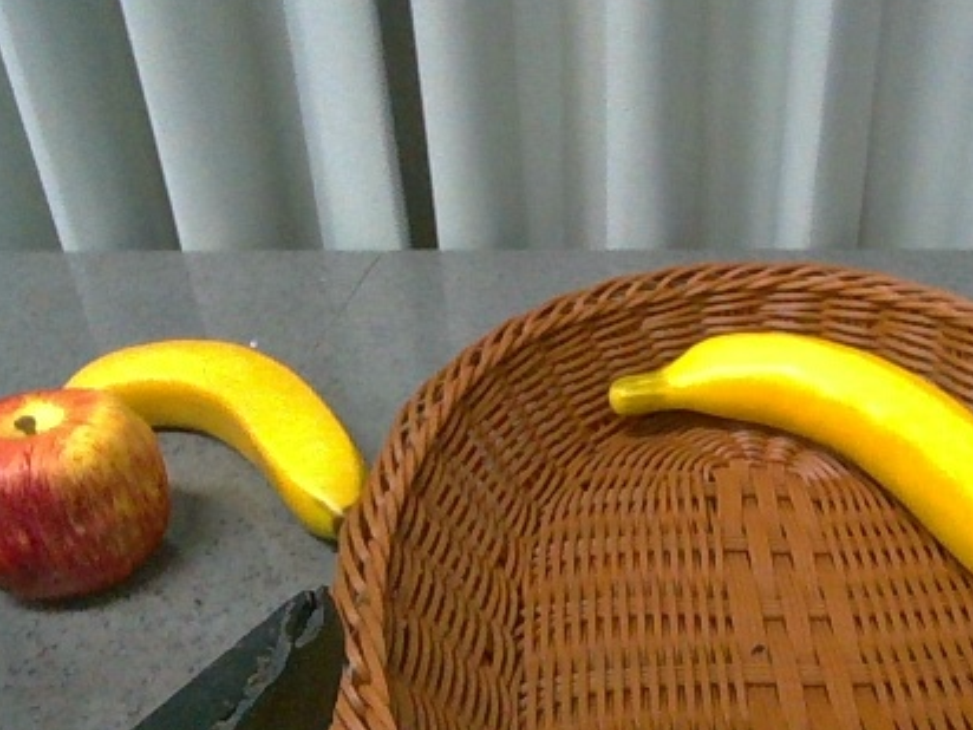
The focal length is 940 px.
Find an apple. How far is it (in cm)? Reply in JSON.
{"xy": [46, 485], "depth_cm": 30.6}
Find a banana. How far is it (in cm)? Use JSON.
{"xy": [225, 390], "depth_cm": 39.5}
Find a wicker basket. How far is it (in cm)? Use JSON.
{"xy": [671, 674], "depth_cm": 28.4}
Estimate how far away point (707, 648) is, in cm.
29.3
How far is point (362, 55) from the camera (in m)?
0.579
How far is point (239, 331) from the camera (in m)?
0.525
